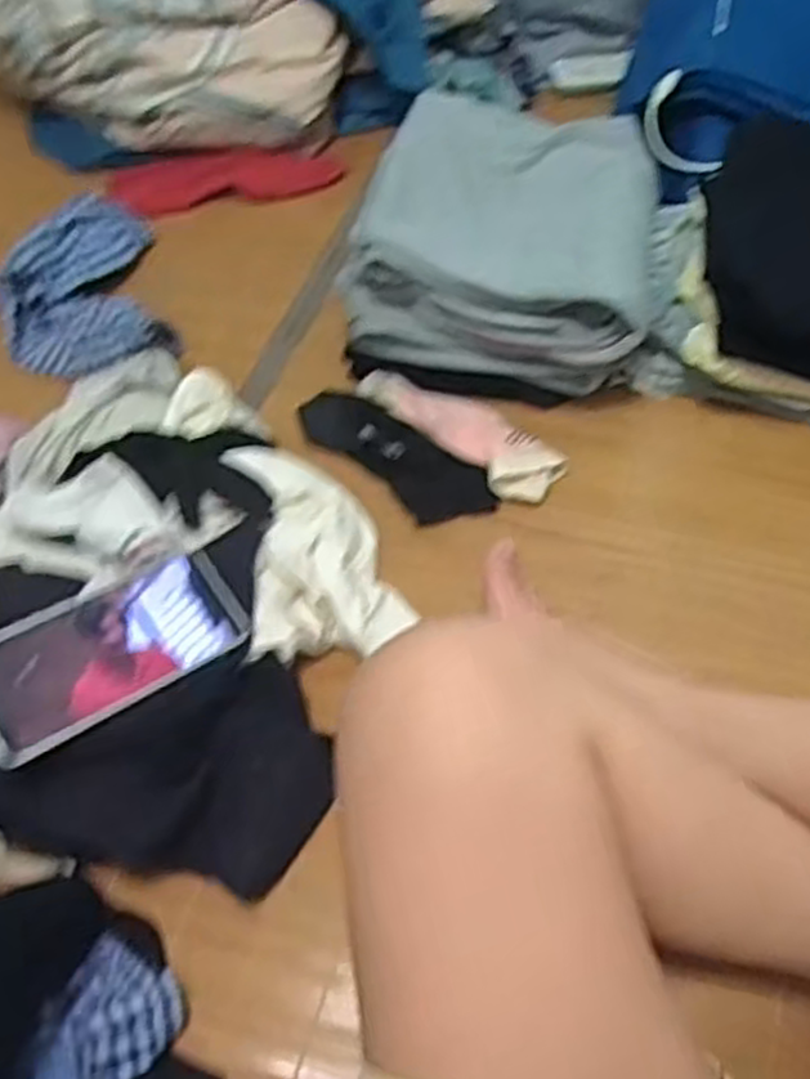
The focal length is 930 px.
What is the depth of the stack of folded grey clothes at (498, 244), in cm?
84.7
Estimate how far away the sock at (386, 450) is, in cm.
80.0
